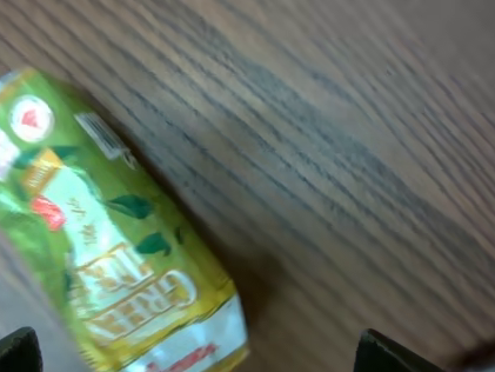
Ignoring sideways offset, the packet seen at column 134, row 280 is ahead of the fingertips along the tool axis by 3.6 cm.
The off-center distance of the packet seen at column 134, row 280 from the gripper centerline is 2.1 cm to the left.
